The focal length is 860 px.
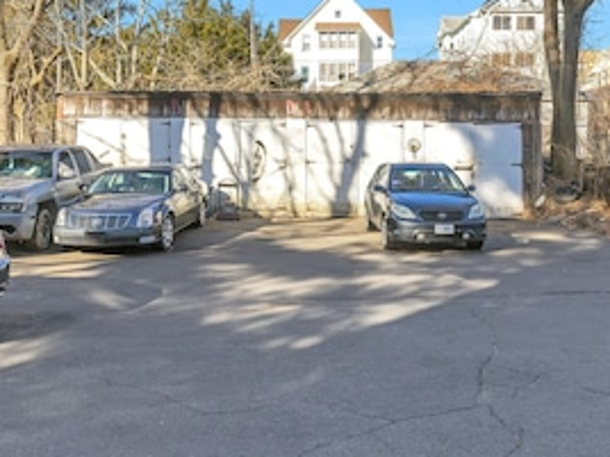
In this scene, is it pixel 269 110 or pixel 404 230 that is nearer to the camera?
pixel 404 230

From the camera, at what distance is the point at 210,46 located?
41.8 meters

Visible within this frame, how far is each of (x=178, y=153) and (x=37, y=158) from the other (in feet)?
17.7

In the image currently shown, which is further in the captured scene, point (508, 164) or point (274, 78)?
point (274, 78)

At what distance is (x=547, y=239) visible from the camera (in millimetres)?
16147

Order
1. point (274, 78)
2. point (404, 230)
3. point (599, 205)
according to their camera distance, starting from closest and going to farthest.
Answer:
point (404, 230) → point (599, 205) → point (274, 78)

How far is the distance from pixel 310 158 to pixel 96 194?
7044 millimetres

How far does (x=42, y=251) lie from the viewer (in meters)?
14.5

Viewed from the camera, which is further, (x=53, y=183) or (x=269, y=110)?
(x=269, y=110)

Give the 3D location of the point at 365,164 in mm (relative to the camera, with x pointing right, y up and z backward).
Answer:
(1466, 1580, -20889)

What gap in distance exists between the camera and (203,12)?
4390cm

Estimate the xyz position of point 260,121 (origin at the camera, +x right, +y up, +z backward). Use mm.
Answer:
(-1086, 2622, -20677)

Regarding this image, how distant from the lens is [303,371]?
6.66 metres

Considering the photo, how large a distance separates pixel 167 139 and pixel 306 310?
40.7 feet

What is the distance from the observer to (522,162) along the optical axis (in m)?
20.6

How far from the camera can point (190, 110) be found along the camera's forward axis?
67.7 feet

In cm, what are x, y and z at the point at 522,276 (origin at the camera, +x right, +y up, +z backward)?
(291, -62, -1165)

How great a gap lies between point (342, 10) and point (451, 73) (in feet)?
126

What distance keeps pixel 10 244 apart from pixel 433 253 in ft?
23.6

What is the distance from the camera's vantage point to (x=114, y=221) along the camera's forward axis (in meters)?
13.5

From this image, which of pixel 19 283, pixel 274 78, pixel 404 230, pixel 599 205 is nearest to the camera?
pixel 19 283

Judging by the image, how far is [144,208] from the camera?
13.8m

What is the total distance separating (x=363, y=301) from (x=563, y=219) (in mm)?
10828
